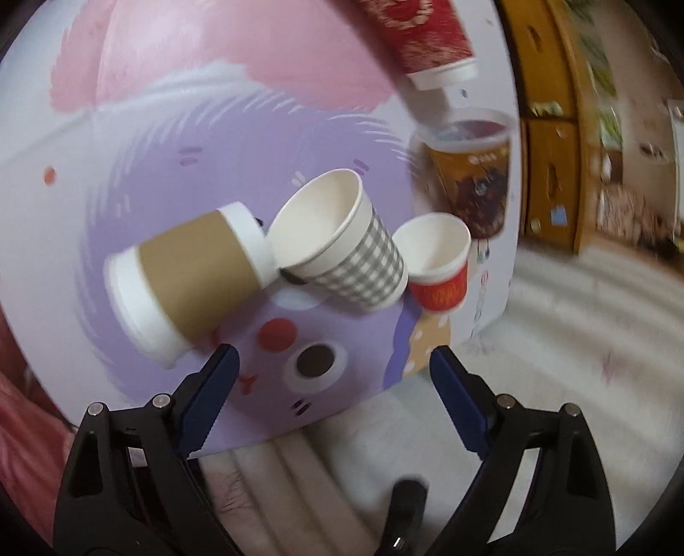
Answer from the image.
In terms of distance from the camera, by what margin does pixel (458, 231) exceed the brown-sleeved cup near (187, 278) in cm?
About 10.6cm
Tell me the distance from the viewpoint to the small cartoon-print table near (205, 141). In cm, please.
About 15.0cm
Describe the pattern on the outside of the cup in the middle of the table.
Grey and white checks
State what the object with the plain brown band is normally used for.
Holding drinks
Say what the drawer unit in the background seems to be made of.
It seems to be made of wood.
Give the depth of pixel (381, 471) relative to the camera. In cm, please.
About 21.5cm
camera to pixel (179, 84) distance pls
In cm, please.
About 12.3cm
